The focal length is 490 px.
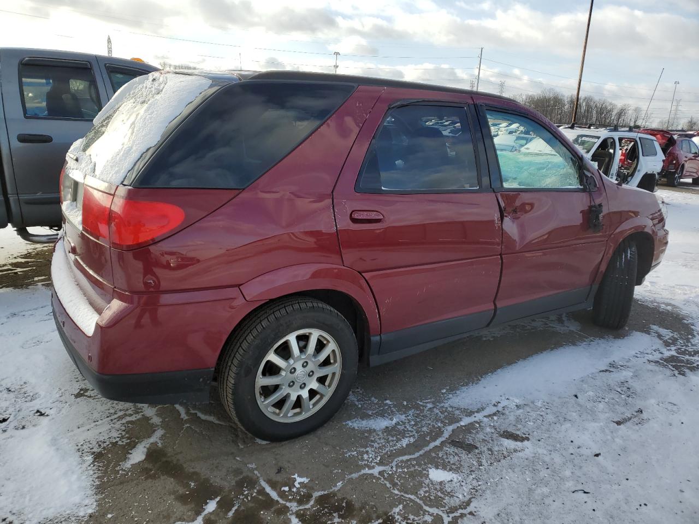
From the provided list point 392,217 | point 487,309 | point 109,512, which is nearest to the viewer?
point 109,512

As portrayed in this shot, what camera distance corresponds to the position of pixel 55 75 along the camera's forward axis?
4.65 m

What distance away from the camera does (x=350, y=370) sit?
2633mm

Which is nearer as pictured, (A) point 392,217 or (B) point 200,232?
(B) point 200,232

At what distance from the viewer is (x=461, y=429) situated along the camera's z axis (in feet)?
8.86

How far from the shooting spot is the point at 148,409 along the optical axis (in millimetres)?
2754

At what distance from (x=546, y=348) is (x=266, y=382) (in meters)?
2.40

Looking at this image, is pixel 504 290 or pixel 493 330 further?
pixel 493 330

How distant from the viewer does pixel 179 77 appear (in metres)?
2.49

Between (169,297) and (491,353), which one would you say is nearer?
(169,297)

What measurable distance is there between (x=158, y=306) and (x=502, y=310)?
2.18m

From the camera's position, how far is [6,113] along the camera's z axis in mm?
4246

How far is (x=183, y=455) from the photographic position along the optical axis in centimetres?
239

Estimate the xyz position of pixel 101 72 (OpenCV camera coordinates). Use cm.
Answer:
(-247, -189, 492)

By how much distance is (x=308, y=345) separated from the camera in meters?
2.44

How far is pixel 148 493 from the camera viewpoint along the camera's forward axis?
214 cm

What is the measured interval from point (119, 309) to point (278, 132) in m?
1.04

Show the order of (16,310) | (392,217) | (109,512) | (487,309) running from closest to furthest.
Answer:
(109,512) → (392,217) → (487,309) → (16,310)

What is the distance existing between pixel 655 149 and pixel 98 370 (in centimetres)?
1313

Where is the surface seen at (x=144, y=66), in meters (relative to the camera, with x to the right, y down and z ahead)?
(-2.22, -2.11, 5.34)

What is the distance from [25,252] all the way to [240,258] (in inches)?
180

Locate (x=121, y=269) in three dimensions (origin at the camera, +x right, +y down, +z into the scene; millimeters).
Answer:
(-933, 32, 2021)

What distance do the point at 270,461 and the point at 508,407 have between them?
4.75 feet
